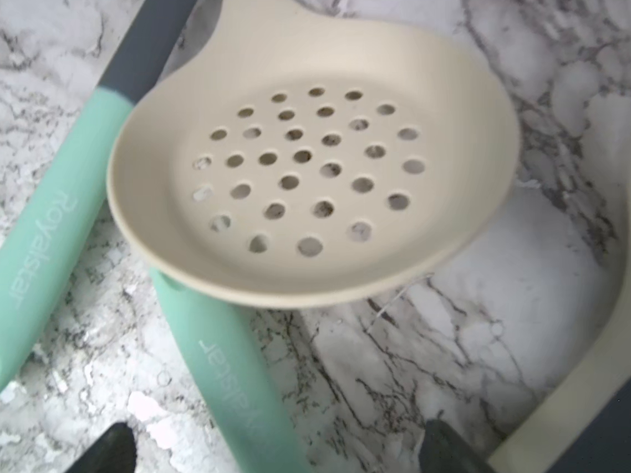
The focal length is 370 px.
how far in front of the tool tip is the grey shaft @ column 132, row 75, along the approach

Close to 6.2 cm.

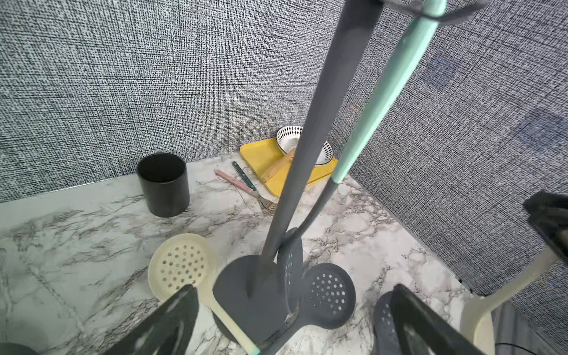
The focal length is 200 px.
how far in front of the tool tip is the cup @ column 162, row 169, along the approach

Close to 30.7 cm.

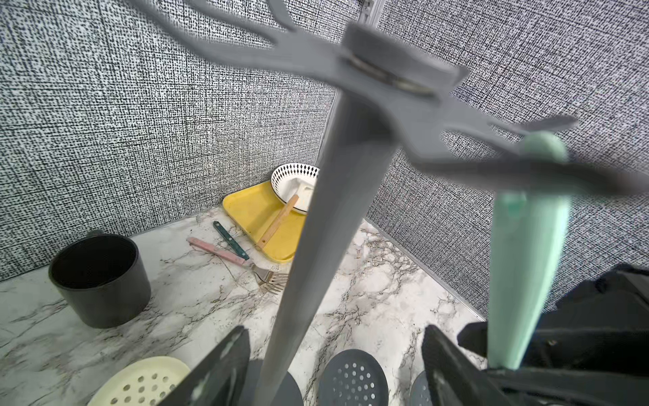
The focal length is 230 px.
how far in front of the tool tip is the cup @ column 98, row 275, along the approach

Close to 17.8 cm.

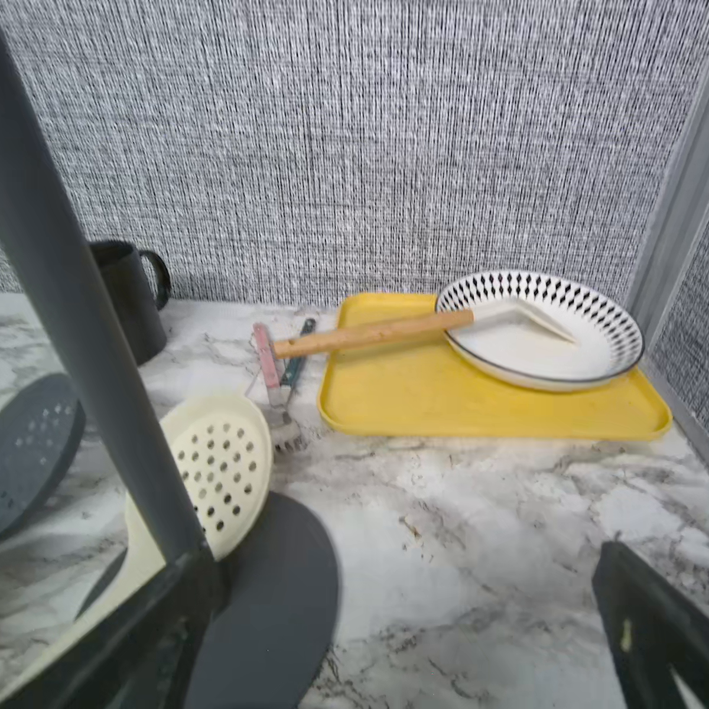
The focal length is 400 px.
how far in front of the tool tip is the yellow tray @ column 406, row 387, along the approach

Close to 25.5 cm.

